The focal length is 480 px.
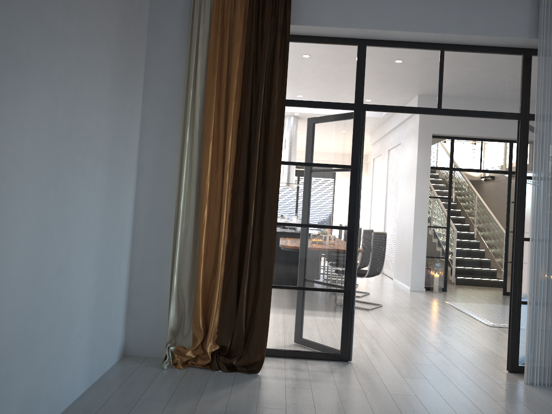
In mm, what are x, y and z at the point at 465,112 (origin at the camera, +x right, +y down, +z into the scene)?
(1588, -688, 4005)

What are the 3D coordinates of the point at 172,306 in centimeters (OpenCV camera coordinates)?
(-78, 85, 362)

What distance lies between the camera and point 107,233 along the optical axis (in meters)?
3.22

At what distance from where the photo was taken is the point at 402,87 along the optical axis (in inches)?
159

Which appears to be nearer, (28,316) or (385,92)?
(28,316)

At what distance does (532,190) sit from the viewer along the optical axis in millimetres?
3731

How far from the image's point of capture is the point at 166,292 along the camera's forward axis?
3768mm

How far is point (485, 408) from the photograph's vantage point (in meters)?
3.12

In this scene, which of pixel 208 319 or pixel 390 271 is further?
pixel 390 271

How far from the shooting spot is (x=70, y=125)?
2584 mm

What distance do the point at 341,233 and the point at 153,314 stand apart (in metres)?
1.65

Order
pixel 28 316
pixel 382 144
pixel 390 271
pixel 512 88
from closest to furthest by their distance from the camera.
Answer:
pixel 28 316 < pixel 512 88 < pixel 390 271 < pixel 382 144

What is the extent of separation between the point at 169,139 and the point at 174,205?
53 centimetres

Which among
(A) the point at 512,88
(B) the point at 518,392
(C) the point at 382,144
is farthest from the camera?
(C) the point at 382,144

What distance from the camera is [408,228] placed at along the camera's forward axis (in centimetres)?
847

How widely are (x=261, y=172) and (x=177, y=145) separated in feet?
2.37

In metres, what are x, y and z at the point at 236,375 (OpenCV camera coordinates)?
(-0.29, 1.31, 3.45)

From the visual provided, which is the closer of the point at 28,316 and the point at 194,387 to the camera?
the point at 28,316

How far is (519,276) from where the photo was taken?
13.0 feet

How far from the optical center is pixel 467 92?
4.02 metres

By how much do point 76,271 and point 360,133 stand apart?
96.0 inches

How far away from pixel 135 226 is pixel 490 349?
3.52 m

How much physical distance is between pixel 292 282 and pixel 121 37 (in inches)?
89.7
